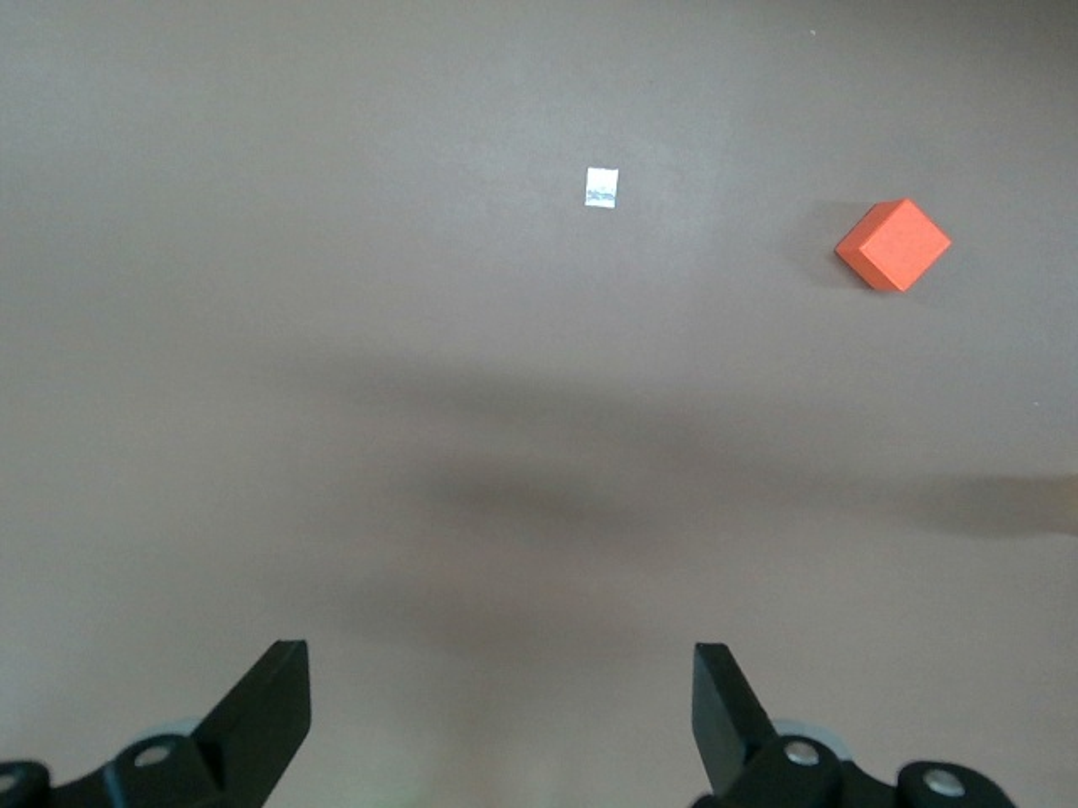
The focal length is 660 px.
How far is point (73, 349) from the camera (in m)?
0.570
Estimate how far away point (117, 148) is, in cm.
52.9
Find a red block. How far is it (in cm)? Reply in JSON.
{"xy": [896, 243], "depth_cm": 47.9}
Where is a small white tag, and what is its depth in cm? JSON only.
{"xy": [600, 194], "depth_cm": 52.4}
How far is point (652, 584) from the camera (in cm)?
60.2
